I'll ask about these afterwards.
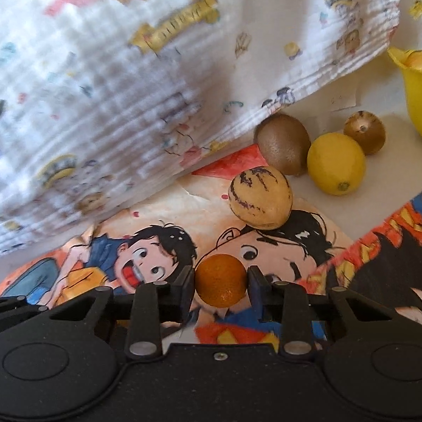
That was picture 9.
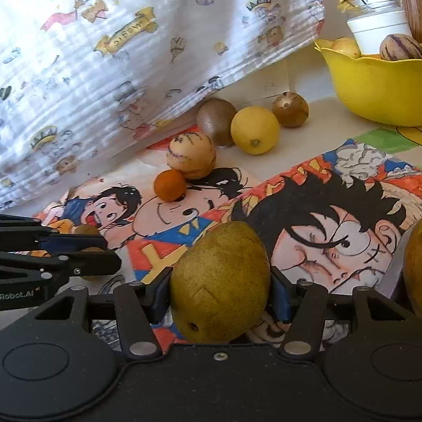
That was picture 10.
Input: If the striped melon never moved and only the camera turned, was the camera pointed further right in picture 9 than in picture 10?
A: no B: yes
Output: A: no
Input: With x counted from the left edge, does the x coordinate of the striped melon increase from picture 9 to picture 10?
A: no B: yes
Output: A: no
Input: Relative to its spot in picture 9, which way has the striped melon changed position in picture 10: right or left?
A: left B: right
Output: A: left
